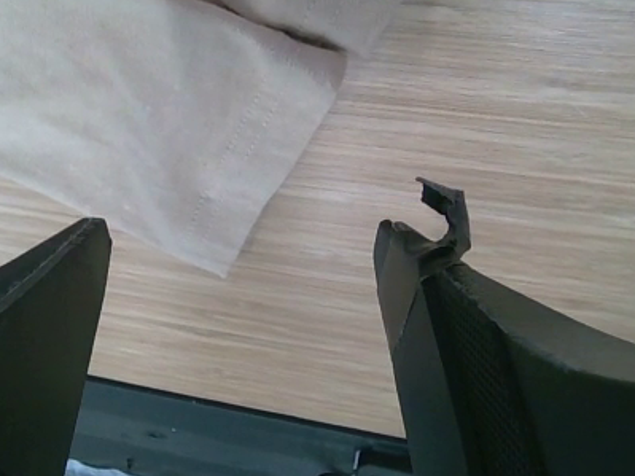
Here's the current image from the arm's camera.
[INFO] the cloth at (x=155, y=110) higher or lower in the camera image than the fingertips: higher
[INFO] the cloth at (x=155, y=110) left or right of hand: left
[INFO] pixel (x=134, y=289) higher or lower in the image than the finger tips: lower
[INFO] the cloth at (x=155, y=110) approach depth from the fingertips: 70 millimeters
